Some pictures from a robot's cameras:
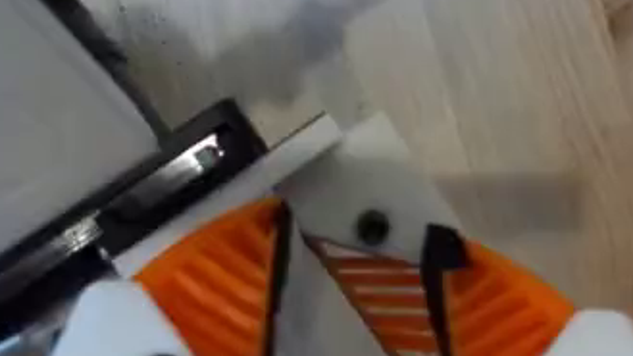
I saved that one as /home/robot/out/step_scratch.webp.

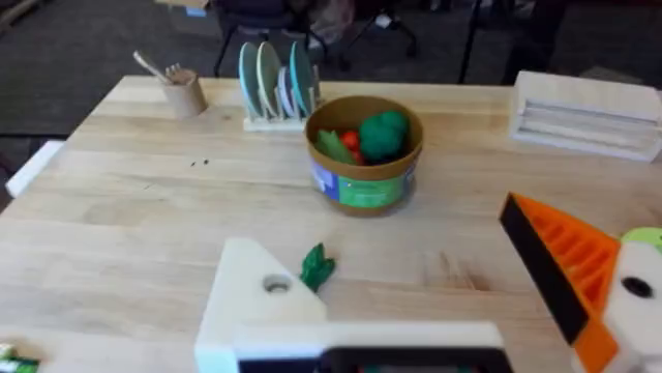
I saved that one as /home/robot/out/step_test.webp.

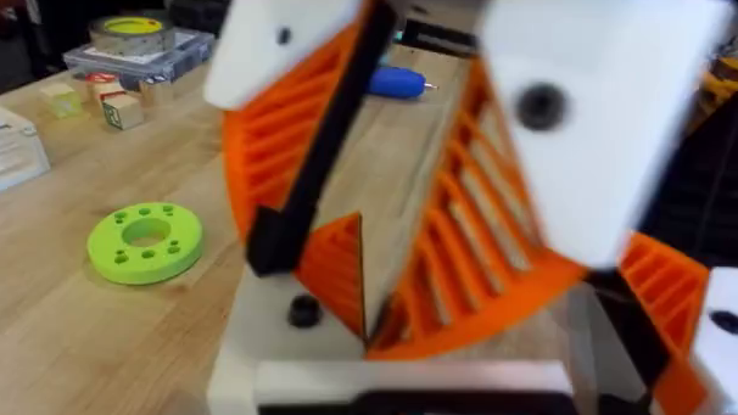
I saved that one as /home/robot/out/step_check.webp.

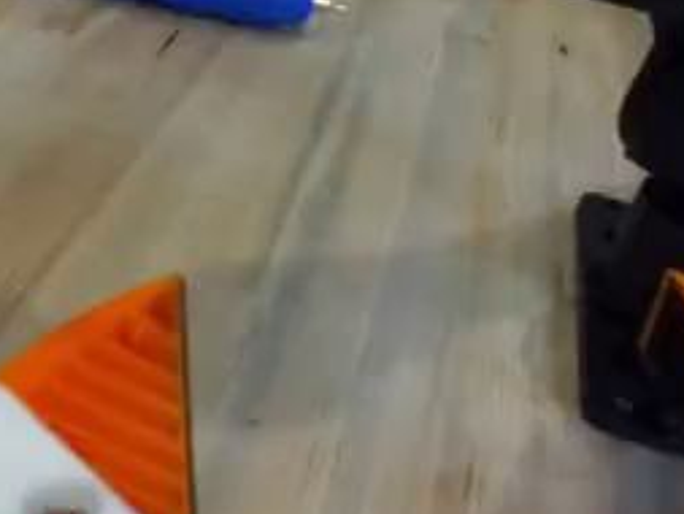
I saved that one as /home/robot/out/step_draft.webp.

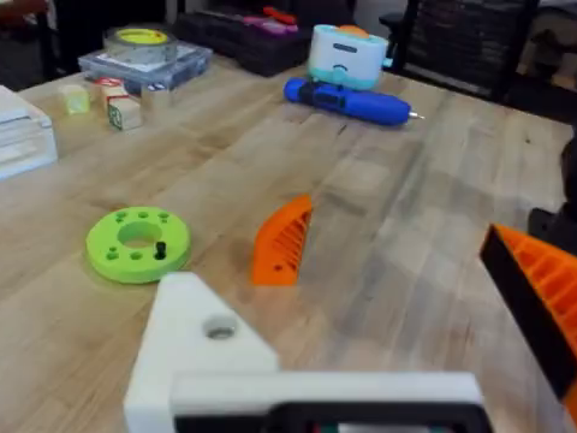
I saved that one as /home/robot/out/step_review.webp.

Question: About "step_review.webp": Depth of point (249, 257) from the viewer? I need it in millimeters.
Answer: 415 mm.

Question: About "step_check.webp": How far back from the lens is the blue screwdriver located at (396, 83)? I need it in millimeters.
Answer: 684 mm.

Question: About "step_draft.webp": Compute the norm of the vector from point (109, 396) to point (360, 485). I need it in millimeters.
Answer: 247 mm.

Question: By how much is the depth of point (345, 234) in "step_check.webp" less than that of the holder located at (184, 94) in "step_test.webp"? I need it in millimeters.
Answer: 446 mm.

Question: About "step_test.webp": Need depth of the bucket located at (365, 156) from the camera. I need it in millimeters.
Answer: 462 mm.

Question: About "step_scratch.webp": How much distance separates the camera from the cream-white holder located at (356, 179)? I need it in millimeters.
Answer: 204 mm.

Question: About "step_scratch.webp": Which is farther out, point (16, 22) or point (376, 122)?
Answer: Point (376, 122).

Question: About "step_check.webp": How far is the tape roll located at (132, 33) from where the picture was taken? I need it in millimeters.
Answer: 629 mm.

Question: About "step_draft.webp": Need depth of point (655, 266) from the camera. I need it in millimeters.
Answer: 492 mm.

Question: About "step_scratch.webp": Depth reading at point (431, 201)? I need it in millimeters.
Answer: 205 mm.

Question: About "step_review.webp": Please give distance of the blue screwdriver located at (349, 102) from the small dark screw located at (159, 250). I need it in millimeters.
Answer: 436 mm.

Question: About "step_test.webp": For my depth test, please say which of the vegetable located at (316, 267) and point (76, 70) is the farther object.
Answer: Point (76, 70).

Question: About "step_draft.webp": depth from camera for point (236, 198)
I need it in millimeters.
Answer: 523 mm.

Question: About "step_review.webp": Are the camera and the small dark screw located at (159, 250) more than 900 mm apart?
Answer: No.

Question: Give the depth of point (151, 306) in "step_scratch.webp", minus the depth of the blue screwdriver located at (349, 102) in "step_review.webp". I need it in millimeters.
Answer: -529 mm.

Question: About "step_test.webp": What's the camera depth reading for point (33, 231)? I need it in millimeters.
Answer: 485 mm.

